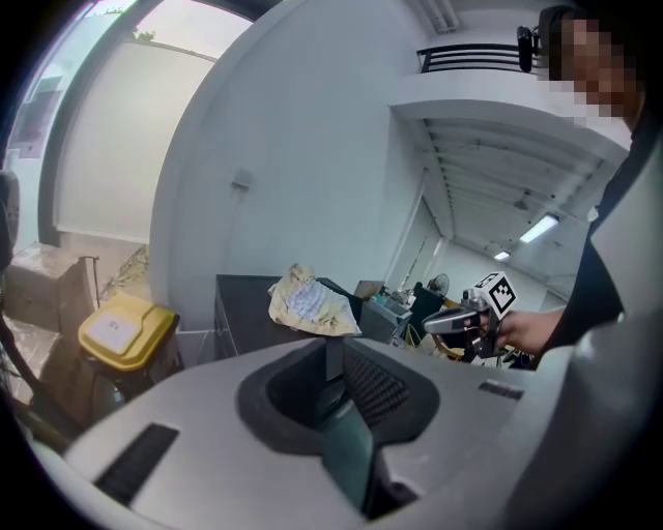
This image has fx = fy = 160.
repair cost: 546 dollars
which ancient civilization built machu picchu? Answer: the inca
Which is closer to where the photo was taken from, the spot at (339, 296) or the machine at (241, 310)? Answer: the machine at (241, 310)
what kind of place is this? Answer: it's an indoor space with white walls, a high ceiling and a railing up on an upper level.
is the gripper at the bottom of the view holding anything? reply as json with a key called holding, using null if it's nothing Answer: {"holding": null}
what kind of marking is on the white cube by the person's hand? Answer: a black and white square tag pattern
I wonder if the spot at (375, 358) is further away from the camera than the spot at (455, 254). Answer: no
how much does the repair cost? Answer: 546 dollars
